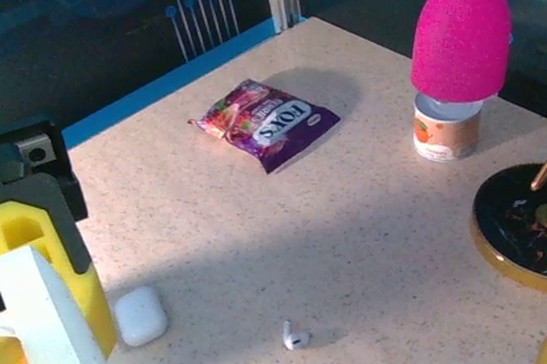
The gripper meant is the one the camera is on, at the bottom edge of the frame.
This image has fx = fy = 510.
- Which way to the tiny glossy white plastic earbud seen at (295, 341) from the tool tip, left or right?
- Right.
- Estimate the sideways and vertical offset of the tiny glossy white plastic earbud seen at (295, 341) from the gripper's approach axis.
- Right 17 millimetres, down 268 millimetres.
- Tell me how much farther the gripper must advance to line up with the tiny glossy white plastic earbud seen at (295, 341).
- ~279 millimetres.
